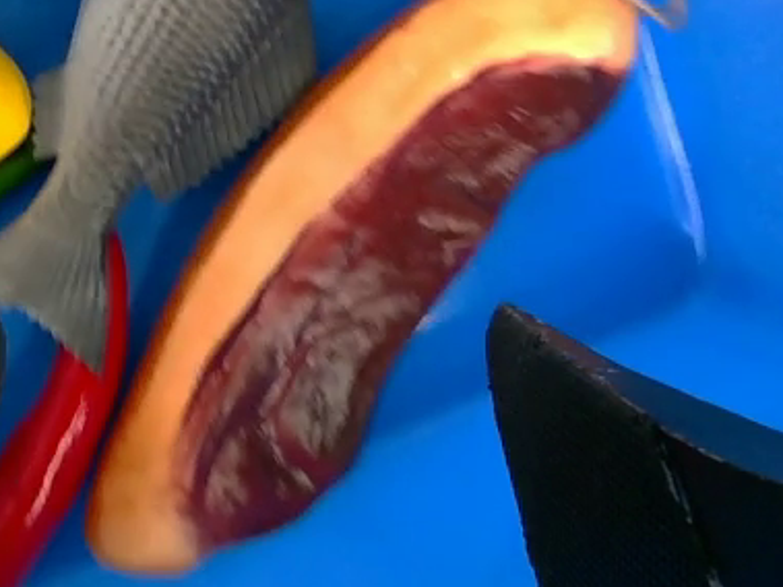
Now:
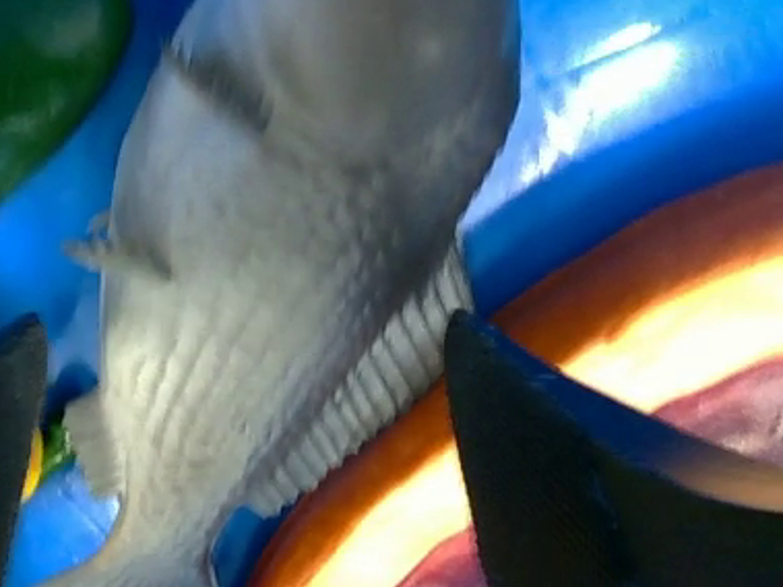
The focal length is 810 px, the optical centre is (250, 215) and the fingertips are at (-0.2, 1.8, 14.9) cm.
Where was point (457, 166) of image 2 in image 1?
out of view
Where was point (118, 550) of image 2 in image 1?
[44, 207]
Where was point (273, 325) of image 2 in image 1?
out of view
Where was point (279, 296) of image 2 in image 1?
out of view
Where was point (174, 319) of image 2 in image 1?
out of view
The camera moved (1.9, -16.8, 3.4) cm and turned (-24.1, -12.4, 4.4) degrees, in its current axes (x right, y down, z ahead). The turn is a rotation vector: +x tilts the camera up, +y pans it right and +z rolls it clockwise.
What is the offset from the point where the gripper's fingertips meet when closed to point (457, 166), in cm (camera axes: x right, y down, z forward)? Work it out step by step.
Same point in image 1: out of view, so can't triangulate
Depth by eye ≈ 13.1 cm
Right of the camera = (x − centre x) × depth / focal length = (457 − 250) × 13.1 / 810 = 3.3 cm
Down from the camera = (y − centre y) × depth / focal length = (166 − 215) × 13.1 / 810 = -0.8 cm
From the fingertips = (right, down, depth) − fingertips = (3.3, -0.8, 13.1) − (-0.2, 1.8, 14.9) = (3.5, -2.6, -1.8) cm
If I closed now, would that point be between the fingertips? no
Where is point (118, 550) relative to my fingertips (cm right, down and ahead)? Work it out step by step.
Same point in image 1: (44, 207)
Lens distortion: small
With the camera's turn undone = (44, 207) rotated by (24.1, 12.4, -4.4) degrees = (201, -141)
Shift in y = -141 − 550 = -691 px
Pixels from centre = -141 − 215 = -356 px
Depth = (focal length × move down − pixels from centre × move ahead) / shift = (810 × (-16.8) − (-356) × 3.4) / (-691) = (-13608 − (-1210.4)) / (-691) = -12397.6 / (-691) = 17.9 cm
Right of the camera = (x − centre x) × depth / focal length = (118 − 250) × 17.9 / 810 = -2.9 cm
Down from the camera = (y − centre y) × depth / focal length = (550 − 215) × 17.9 / 810 = 7.4 cm
From the fingertips = (right, down, depth) − fingertips = (-2.9, 7.4, 17.9) − (-0.2, 1.8, 14.9) = (-2.7, 5.6, 3.0) cm
If I closed now, would that point be between the fingertips? no
